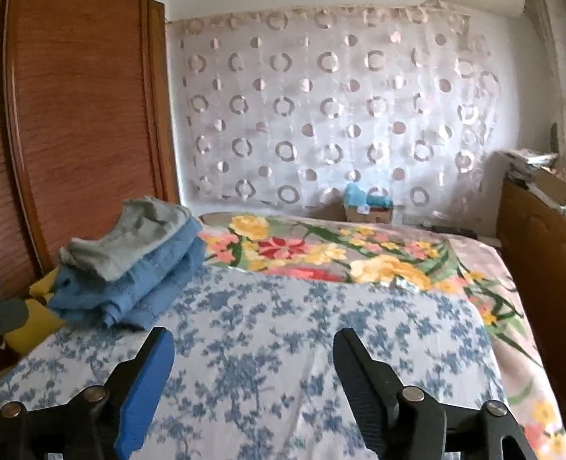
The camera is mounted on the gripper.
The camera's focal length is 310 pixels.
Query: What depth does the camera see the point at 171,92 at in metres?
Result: Around 2.10 metres
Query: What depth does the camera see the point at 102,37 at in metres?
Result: Around 0.86 metres
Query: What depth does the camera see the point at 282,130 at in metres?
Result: Around 2.02 metres
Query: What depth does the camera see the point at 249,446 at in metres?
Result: Around 0.25 metres
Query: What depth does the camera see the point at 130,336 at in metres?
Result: Around 0.40 metres
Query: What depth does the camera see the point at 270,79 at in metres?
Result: Around 1.90 metres
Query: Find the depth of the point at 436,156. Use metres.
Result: Around 1.78 metres
